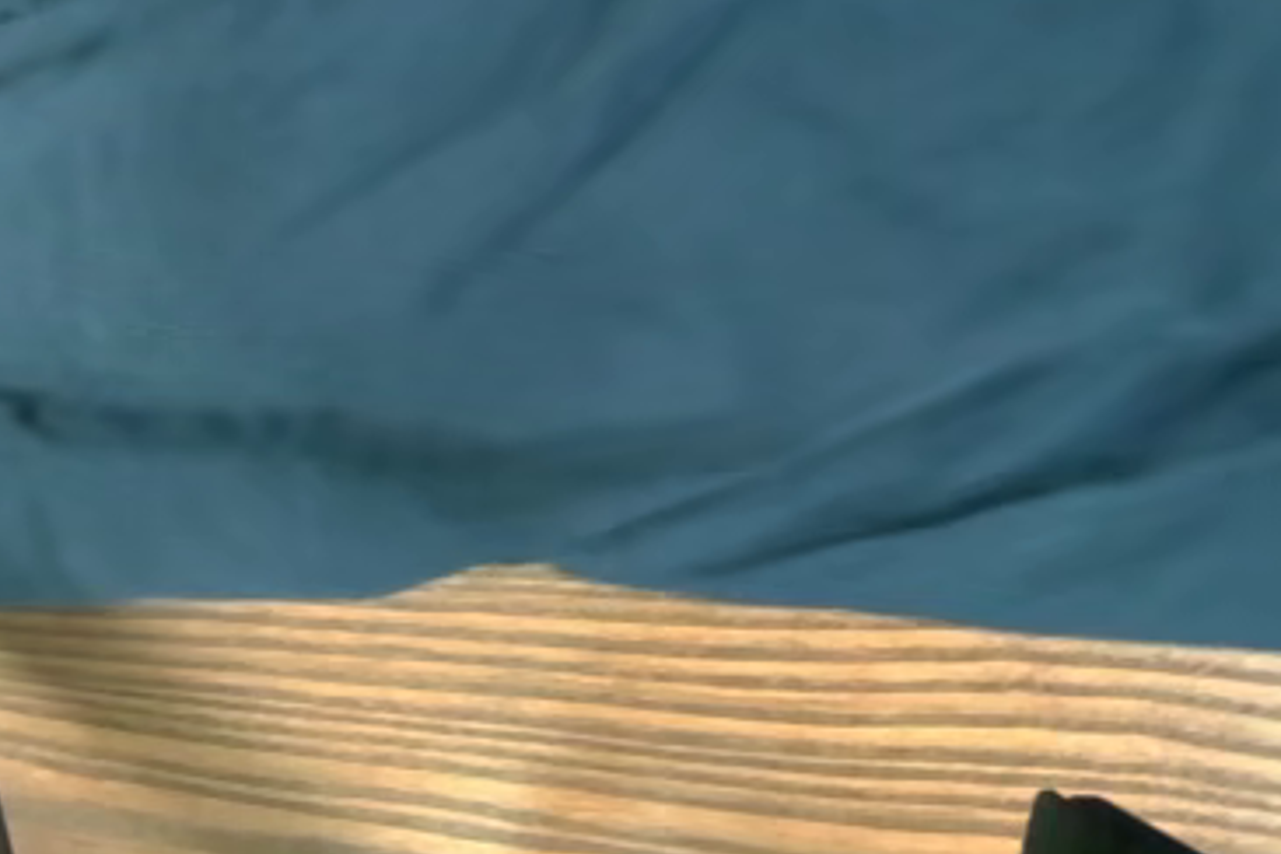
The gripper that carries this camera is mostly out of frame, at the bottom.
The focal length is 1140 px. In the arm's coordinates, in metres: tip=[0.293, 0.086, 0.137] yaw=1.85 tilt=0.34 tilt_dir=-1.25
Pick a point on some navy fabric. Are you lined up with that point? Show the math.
Navy fabric: at (876, 204)
Where the gripper would land: (799, 301)
Gap right in the image ≈ 0.012 m
Gap up in the image ≈ 0.019 m
Image right, in the arm's axes = (cos(yaw), sin(yaw)) = (cos(1.85), sin(1.85)) = (-0.276, 0.961)
Image up, in the arm's axes = (-sin(yaw), cos(yaw)) = (-0.961, -0.276)
Move = gap right · image right + gap up · image up = 0.012 · (-0.276, 0.961) + 0.019 · (-0.961, -0.276) = (-0.022, 0.006) m
Goal = tip + move = (0.293, 0.086) + (-0.022, 0.006) = (0.271, 0.092) m
Distance to move = √((-0.022)² + 0.006²) = 0.023 m
Lined up (within 0.02 m)? 0.023 ≥ 0.02, so no
